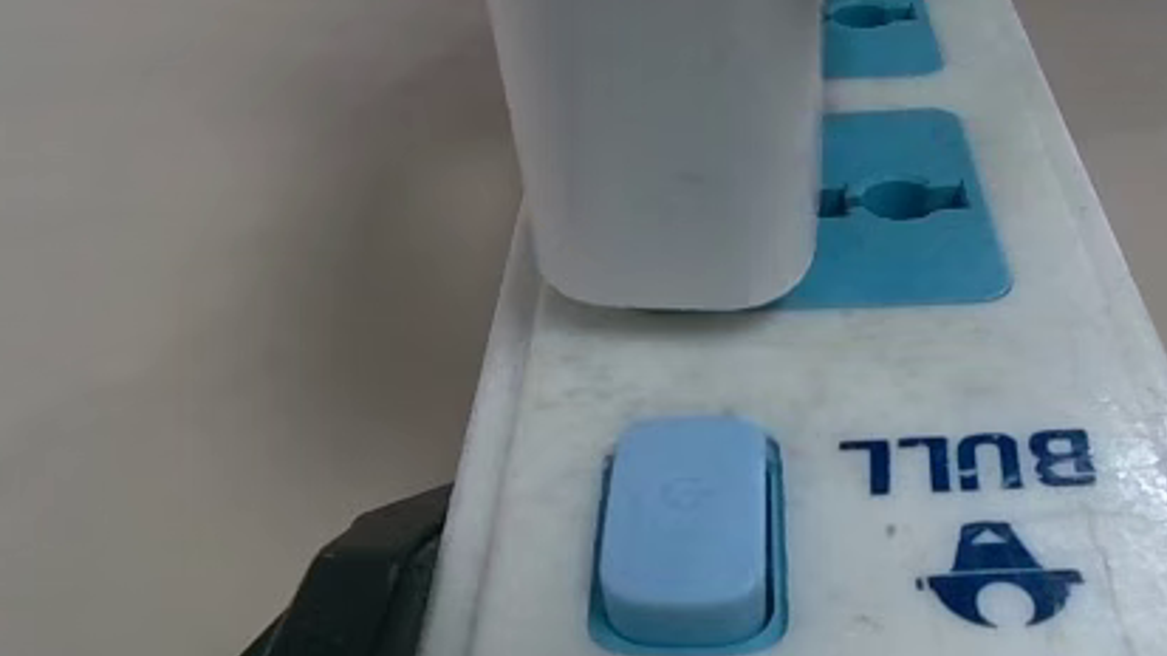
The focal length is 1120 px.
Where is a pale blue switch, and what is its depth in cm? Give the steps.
Position in the image: (682, 552)
Edges: (603, 531), (767, 531)
Size in pixels = 767 - 603 = 164 px
Physical size ≈ 1.1 cm
Distance = focal length * physical size / size in pixels = 1120 * 1.1 / 164 = 7.5 cm
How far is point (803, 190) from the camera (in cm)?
8.5
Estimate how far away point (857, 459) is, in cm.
8.2
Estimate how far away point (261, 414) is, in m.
0.127
